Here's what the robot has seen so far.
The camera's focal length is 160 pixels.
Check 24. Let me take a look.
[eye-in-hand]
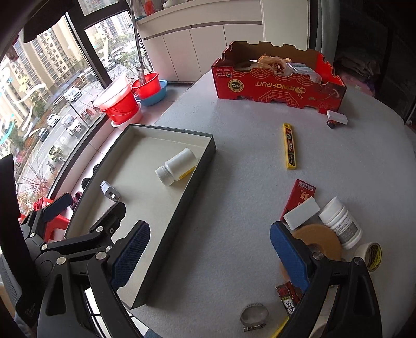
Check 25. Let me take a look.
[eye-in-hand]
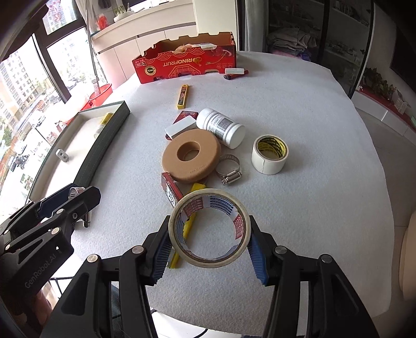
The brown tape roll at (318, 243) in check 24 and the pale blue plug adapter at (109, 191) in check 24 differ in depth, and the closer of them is the brown tape roll.
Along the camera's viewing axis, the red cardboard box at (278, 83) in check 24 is 26.1 centimeters out.
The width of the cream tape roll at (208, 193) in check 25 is 5.0 centimeters.
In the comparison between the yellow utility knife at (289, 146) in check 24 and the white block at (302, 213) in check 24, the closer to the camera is the white block.
